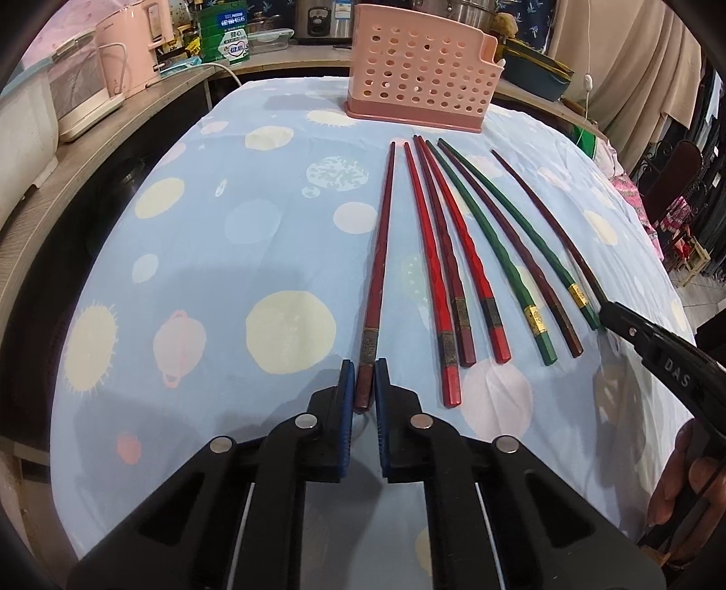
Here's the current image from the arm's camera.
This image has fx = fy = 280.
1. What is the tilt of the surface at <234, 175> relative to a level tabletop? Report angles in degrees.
0 deg
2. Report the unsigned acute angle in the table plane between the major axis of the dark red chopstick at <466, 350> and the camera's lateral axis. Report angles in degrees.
85 deg
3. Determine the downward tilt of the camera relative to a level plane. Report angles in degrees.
59 deg
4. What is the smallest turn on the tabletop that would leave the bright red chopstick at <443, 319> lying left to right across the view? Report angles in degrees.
86 deg
